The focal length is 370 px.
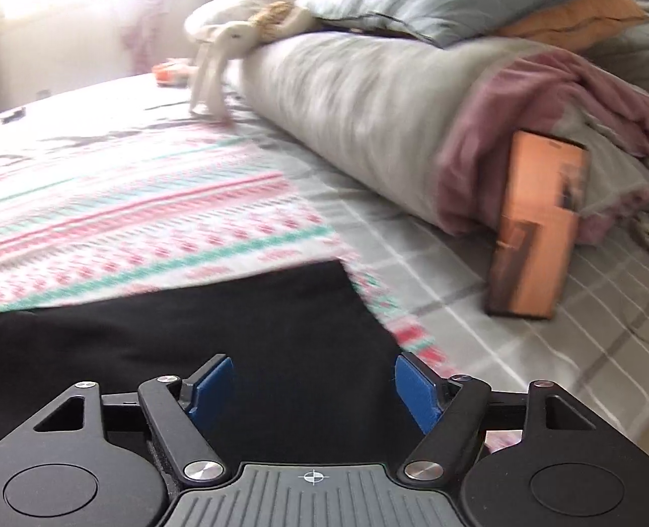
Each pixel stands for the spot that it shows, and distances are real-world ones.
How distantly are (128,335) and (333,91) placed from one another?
355mm

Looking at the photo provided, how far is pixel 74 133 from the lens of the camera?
0.680 metres

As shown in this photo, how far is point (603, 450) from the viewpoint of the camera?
0.162ft

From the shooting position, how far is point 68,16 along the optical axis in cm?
154.7

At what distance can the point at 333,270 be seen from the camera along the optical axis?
333 mm

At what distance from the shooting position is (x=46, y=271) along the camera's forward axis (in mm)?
316

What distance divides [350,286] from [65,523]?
29.1 centimetres

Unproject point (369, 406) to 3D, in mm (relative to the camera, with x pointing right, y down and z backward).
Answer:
(29, 91, -226)

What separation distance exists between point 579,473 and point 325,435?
0.182 metres

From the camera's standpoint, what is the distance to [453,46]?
12.67 inches

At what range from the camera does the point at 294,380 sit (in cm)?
24.1

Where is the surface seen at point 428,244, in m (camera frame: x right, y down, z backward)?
(0.109, -0.020, -0.386)

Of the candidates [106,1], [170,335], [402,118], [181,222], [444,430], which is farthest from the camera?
[106,1]

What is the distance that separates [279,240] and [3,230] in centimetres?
39.6

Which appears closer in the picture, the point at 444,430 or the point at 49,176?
the point at 444,430

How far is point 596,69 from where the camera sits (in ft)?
1.001

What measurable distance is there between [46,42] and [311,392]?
104.52 inches

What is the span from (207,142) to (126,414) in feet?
1.947

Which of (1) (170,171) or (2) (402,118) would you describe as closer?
(2) (402,118)

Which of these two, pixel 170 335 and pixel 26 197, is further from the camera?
pixel 26 197

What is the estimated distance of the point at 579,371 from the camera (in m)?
0.251

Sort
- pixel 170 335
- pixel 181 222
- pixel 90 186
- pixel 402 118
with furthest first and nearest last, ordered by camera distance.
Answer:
1. pixel 90 186
2. pixel 181 222
3. pixel 402 118
4. pixel 170 335

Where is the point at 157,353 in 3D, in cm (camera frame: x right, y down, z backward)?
(-12.2, 6.5, -24.9)
